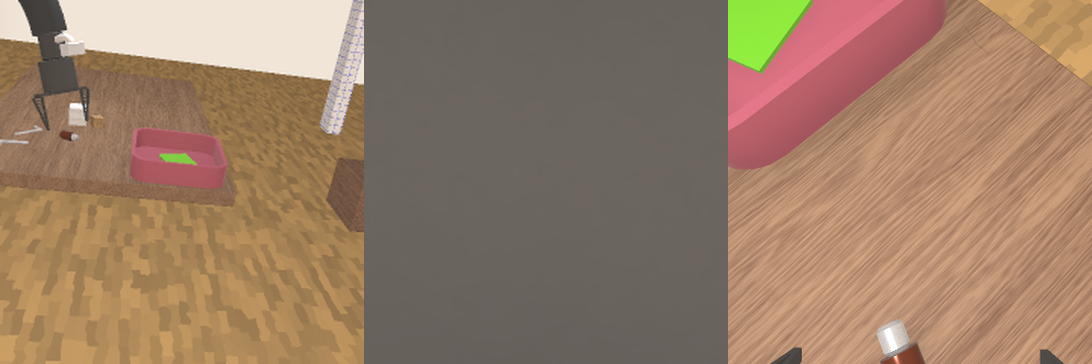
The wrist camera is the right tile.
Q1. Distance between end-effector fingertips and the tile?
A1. 23.2 cm

